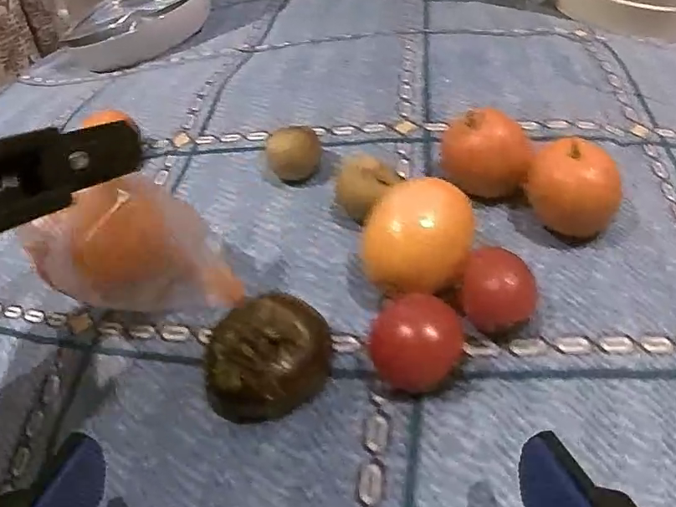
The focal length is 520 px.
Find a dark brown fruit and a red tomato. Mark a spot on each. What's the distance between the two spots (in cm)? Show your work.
Dark brown fruit: at (267, 359), depth: about 15.5 cm
Red tomato: at (416, 344), depth: about 14.6 cm
Gap in the image plane: about 4.4 cm
Depth gap = 15.5 - 14.6 = 0.9 cm
Distance = sqrt(gap in the image plane^2 + depth gap^2) = sqrt(4.4^2 + 0.9^2) = 4.5 cm
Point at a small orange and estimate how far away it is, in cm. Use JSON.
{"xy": [573, 185], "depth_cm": 16.6}
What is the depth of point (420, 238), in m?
0.16
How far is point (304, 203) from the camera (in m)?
0.23
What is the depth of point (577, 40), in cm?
28.4
